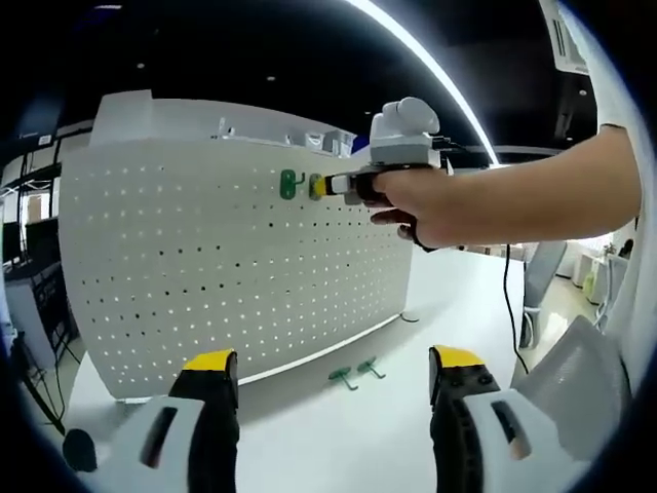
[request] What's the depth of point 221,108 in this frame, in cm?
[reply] 207.9
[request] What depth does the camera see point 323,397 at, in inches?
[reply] 11.3
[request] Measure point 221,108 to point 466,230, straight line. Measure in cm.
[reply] 306.1
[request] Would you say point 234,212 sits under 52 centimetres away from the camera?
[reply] Yes.
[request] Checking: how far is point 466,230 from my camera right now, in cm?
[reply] 14.8
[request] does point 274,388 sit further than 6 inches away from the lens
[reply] Yes.
